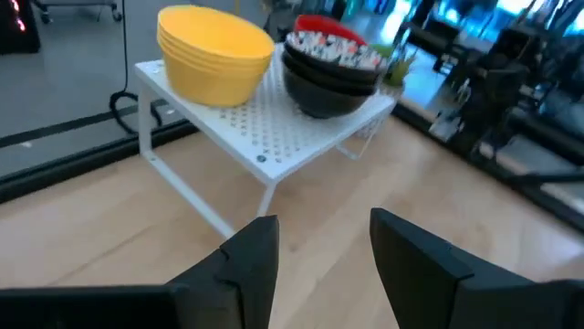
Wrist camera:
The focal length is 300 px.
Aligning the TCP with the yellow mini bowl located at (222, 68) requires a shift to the left.
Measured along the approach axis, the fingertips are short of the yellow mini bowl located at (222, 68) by 19.4 cm.
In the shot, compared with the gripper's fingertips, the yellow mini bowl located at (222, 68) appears higher.
